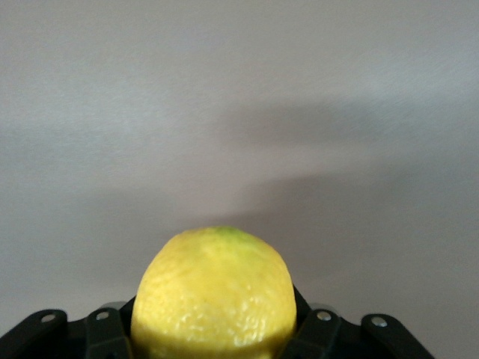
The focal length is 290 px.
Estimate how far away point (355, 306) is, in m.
0.256
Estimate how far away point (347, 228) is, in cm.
24.1
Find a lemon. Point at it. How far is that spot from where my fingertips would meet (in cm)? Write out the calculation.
Where the fingertips would meet: at (223, 292), depth ≈ 16.4 cm
Lemon: at (215, 295), depth ≈ 9.1 cm
Forward = object depth - fingertip depth = 9.1 - 16.4 = -7.3 cm
Right of the fingertips ≈ 0.2 cm
Down from the fingertips ≈ -2.7 cm
Total distance = √(forward² + right² + down²) = √((-7.3)² + 0.2² + (-2.7)²) = 7.8 cm
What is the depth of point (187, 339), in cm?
8.7
